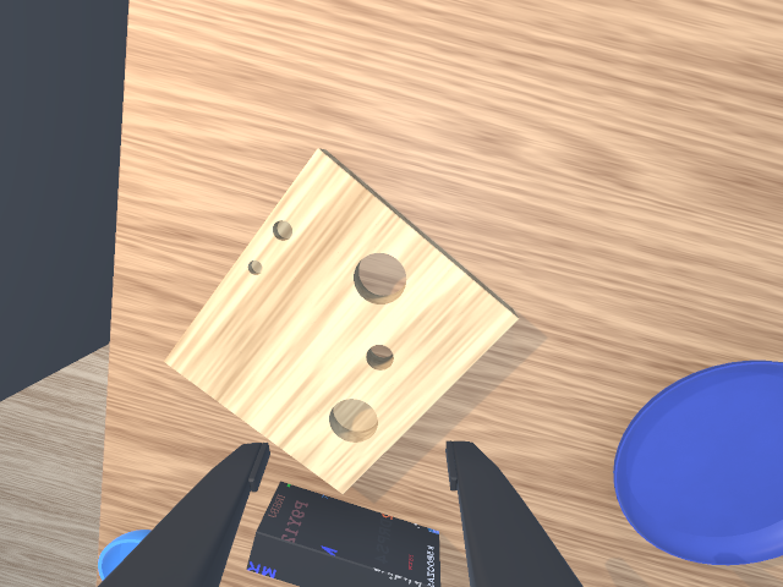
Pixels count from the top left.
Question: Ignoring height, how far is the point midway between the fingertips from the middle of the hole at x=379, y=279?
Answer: About 2.7 centimeters.

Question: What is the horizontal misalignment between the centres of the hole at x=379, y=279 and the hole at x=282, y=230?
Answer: About 6.4 centimeters.

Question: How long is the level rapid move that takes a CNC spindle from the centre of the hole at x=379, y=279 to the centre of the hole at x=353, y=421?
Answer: About 9.9 centimeters.

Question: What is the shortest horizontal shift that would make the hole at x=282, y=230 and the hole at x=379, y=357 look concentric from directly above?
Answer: About 9.8 centimeters.

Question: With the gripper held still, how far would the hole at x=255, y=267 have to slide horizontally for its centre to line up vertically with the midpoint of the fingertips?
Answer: About 8.9 centimeters.

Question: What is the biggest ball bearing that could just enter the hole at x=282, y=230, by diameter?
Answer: About 1.2 centimeters.

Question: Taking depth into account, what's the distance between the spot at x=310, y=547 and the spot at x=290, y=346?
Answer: About 13.4 centimeters.

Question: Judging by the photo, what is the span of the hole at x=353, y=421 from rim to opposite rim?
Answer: About 3.3 centimeters.

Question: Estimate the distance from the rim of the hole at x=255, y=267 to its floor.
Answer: About 0.6 centimeters.

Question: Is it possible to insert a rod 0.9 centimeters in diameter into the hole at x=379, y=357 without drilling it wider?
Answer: Yes.

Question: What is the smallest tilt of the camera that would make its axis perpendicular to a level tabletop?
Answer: About 17 deg.

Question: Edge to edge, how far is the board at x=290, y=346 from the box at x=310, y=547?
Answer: About 2.2 centimeters.

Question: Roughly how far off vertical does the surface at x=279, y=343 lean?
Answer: About 90 deg.

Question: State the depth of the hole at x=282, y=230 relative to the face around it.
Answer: About 0.8 centimeters.

